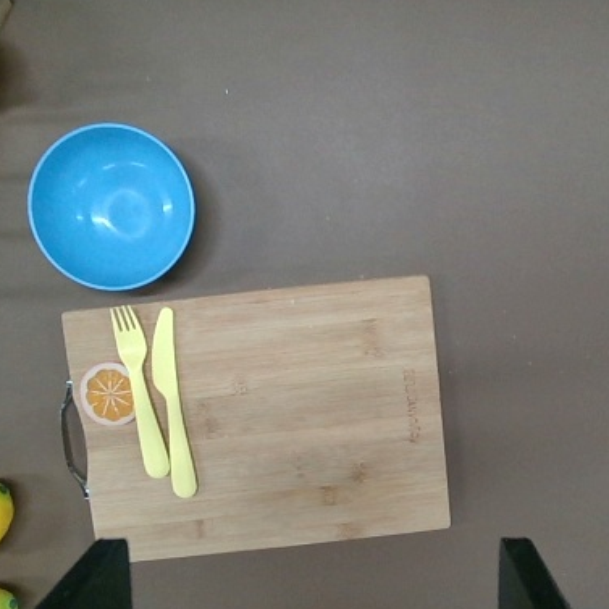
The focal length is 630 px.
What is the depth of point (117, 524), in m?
0.570
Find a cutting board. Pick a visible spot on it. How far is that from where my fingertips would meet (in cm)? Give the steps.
Where the fingertips would meet: at (316, 552), depth ≈ 16.4 cm
Cutting board: at (262, 414), depth ≈ 56.4 cm
Forward = object depth − fingertip depth = 56.4 − 16.4 = 40.0 cm
Right of the fingertips ≈ -7.3 cm
Down from the fingertips ≈ 2.7 cm
Straight-line distance = √(forward² + right² + down²) = √(40.0² + (-7.3)² + 2.7²) = 40.8 cm
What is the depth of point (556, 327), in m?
0.581
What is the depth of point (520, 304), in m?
0.578
